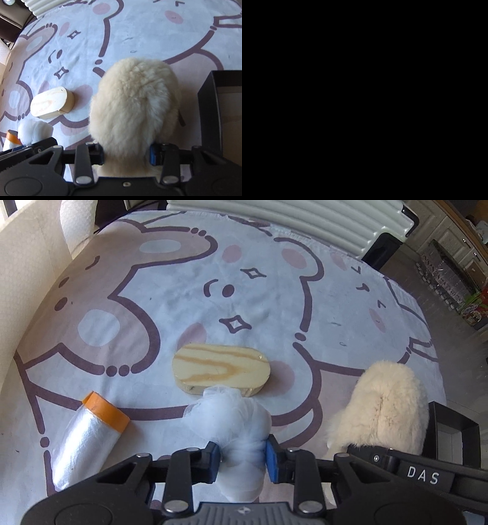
[request] does the black open box located at 210,114 exceed 200 mm in distance from the camera
[reply] Nope
[request] How far is the cream fluffy plush located at 135,102 from the block located at 52,104, in mm?
[reply] 178
[request] Roughly how far is the puff located at 34,130 from the roll located at 12,139 in the actual scene, in mm?
[reply] 120
[request] From the camera's viewpoint, is the roll located at 12,139 closer in than point 75,159?
[reply] Nope
[request] Under 90 mm from the camera, point 83,164?
[reply] Yep
[request] What is the depth value of the block located at 52,104, in mm?
[reply] 233
[request] Estimate the depth separation of the puff located at 34,130 relative to the cream fluffy plush located at 135,102. Report lengths in mm.
[reply] 64
[request] Work out how far point 83,164 is from point 130,30. Report lengths in mm.
[reply] 262
